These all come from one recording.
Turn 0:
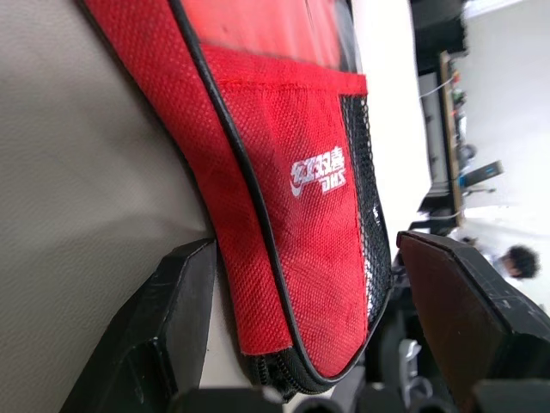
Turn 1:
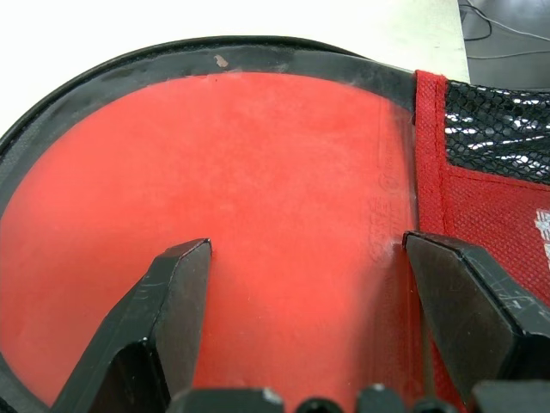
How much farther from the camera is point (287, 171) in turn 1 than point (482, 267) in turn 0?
0.055 m
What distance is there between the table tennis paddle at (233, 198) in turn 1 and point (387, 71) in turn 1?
0.088 m
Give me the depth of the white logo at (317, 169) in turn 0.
0.131 m
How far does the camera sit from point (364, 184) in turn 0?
0.189 m
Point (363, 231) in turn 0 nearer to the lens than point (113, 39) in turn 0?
no
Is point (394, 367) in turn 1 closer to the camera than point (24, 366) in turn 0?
no
